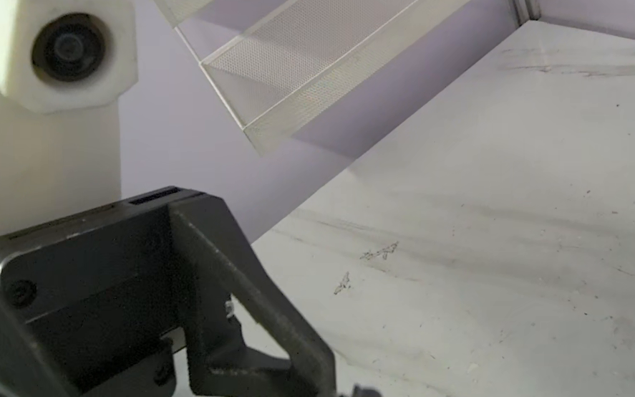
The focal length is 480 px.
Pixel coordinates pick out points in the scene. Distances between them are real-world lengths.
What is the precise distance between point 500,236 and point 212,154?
1.269 ft

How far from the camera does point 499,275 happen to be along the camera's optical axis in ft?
1.511

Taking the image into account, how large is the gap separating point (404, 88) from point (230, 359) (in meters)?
0.619

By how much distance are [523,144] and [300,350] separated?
498mm

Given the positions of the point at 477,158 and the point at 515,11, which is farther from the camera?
the point at 515,11

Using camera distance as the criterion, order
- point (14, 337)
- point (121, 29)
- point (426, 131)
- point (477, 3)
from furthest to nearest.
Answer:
point (477, 3), point (426, 131), point (121, 29), point (14, 337)

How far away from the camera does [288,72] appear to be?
0.623 metres

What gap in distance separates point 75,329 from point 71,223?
0.032 m

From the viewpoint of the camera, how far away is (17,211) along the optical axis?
152 mm

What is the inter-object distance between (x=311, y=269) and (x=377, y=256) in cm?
8.8

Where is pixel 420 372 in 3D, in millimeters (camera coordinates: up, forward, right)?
(-141, 438, 93)

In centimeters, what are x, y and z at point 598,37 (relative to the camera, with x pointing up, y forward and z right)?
(20.3, 60.8, 38.0)

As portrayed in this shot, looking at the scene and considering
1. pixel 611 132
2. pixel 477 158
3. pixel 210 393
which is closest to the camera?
pixel 210 393

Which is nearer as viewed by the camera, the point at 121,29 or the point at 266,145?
the point at 121,29

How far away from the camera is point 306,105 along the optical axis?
53.8 centimetres

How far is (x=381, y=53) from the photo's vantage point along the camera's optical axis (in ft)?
1.794

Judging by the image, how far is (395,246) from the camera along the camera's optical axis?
552 mm

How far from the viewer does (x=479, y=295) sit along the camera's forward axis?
0.458m

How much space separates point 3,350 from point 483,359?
0.381 metres

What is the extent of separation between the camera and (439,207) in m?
0.558

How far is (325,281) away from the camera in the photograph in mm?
572

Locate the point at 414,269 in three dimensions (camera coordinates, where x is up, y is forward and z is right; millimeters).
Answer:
(-68, 518, 105)

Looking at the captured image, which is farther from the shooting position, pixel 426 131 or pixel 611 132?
pixel 426 131
